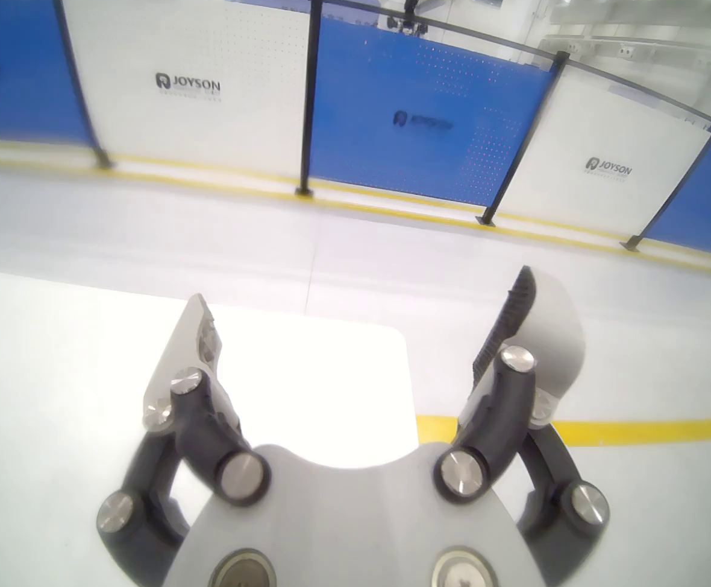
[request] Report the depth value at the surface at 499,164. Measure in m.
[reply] Around 1.98 m.
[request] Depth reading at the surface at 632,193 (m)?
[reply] It's about 2.12 m away.
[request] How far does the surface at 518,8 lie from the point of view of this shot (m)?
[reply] Maybe 1.46 m.
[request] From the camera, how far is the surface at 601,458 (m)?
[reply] The camera is 1.04 m from the surface at 601,458.
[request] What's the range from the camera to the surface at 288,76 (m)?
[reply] Roughly 1.65 m.
